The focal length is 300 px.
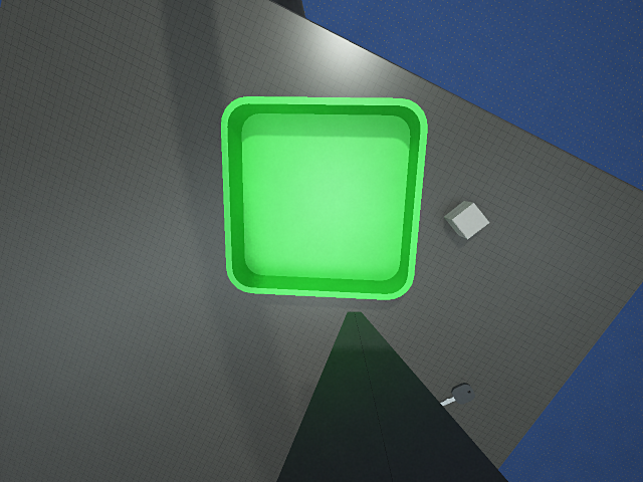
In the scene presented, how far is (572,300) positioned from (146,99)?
21.72 inches

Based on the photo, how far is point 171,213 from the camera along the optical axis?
37.1 centimetres

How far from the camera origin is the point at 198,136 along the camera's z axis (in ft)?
1.151

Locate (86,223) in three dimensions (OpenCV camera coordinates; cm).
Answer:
(-29.5, -2.2, 38.1)

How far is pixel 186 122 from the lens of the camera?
349 millimetres

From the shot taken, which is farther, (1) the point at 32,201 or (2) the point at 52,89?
(1) the point at 32,201

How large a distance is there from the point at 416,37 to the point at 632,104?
78.6 cm

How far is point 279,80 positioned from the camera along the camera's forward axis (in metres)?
0.333

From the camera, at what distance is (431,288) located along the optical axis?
36.9 cm

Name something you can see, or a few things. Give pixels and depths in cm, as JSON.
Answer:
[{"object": "key", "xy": [460, 395], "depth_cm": 39.1}, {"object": "block", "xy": [466, 219], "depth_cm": 32.3}, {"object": "tray", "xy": [323, 195], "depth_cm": 35.2}]

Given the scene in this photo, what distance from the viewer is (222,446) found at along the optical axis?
17.14 inches

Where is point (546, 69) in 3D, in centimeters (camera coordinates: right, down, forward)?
(77.7, -59.2, 104.7)

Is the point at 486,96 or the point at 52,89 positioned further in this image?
the point at 486,96

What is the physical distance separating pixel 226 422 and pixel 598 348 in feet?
4.949

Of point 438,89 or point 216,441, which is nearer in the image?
point 438,89

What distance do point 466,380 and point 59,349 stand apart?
0.553 meters

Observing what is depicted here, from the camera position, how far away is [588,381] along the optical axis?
1.263m

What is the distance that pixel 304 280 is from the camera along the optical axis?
1.184ft
